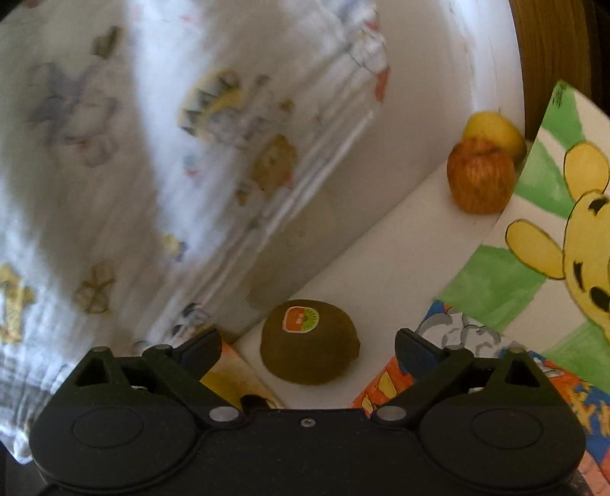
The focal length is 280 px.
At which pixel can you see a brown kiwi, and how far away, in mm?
(309, 342), 159 mm

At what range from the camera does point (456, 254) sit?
19.8 centimetres

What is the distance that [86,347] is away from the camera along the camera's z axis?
0.128 m

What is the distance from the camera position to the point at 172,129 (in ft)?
0.363

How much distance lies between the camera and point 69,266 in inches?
4.23

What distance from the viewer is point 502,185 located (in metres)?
0.178

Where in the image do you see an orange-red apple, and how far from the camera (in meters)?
(480,176), 0.181 meters

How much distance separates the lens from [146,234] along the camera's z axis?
136mm

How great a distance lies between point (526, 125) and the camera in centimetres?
20.1

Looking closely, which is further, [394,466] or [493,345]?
[493,345]

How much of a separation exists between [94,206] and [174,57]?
8.1 cm

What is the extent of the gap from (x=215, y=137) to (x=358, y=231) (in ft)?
0.503

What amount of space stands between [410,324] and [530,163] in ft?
0.591

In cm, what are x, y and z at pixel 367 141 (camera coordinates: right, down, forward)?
(4.5, -9.2, 20.1)

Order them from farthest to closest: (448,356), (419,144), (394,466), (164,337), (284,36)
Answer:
(419,144)
(164,337)
(284,36)
(448,356)
(394,466)

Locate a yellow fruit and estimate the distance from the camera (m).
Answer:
(496, 130), 0.193 m

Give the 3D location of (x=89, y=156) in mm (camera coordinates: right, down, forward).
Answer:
(-107, -52, 101)

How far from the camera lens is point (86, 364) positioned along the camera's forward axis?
0.064 m

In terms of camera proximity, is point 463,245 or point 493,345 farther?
point 463,245

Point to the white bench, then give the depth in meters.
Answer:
[381, 260], 0.224 meters

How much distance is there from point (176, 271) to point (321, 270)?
12.3cm

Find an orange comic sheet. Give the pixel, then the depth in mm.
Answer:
(385, 385), 162 mm
